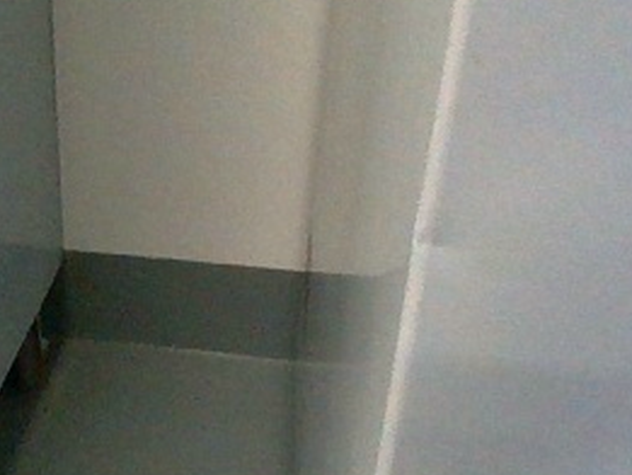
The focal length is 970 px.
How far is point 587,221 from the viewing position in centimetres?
21.3

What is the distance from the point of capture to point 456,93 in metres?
0.201

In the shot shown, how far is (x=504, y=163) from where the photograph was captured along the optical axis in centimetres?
20.8

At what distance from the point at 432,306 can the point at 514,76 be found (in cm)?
5.6

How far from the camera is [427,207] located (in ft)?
0.706

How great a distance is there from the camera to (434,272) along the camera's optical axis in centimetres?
22.2

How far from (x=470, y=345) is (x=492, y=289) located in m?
0.016

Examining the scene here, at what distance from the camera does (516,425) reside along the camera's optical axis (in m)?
0.241

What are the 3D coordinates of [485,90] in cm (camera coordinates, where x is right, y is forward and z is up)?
(3.3, 20.0, 2.9)

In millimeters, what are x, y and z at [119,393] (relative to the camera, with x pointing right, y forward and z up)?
(-170, 824, -136)

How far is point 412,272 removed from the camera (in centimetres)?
22.3

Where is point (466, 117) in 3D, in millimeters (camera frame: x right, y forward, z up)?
(30, 203, 24)

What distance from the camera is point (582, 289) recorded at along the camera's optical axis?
0.222 meters

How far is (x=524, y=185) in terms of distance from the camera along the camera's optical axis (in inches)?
8.26
